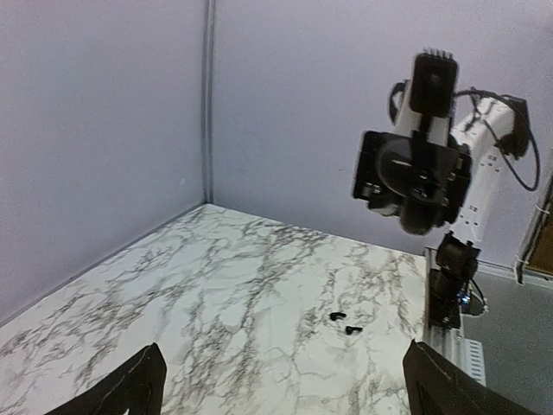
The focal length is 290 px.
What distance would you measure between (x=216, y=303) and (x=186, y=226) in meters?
0.332

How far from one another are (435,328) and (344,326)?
0.608 feet

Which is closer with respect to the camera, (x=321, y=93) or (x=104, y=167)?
(x=104, y=167)

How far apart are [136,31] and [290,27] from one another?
0.409m

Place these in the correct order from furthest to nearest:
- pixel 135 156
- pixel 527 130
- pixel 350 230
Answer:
pixel 350 230
pixel 135 156
pixel 527 130

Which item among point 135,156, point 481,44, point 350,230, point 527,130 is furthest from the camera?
point 350,230

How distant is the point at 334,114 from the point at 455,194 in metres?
0.568

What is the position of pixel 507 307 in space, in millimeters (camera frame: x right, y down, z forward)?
(523, 217, 512)

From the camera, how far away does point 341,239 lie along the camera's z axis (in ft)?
2.566

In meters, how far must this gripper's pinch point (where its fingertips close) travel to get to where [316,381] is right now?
0.352

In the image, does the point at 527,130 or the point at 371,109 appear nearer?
the point at 527,130

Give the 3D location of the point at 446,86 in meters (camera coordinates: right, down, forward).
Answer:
(0.129, -0.099, 0.189)

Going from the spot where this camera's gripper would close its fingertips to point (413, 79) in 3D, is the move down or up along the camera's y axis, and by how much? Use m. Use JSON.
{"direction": "up", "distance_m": 0.159}

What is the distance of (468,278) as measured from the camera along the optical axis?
48.3 centimetres

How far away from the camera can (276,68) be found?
0.758 meters

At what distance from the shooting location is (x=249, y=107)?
2.742 ft

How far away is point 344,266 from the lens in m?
0.663

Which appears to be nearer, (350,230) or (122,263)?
(122,263)

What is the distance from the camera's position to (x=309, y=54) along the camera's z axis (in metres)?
0.700

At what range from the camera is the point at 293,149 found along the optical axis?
2.706 feet

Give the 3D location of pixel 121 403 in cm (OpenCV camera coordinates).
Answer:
(-4.6, 5.4, 6.3)

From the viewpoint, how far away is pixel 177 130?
807 mm

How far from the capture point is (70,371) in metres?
0.333

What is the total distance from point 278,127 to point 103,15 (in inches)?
22.25

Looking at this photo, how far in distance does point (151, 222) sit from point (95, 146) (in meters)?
0.290

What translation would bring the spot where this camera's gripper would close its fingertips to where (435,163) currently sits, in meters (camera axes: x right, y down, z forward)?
(0.120, -0.092, 0.113)

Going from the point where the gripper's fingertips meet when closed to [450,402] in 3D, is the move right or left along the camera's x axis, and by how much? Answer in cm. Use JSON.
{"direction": "right", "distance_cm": 4.6}
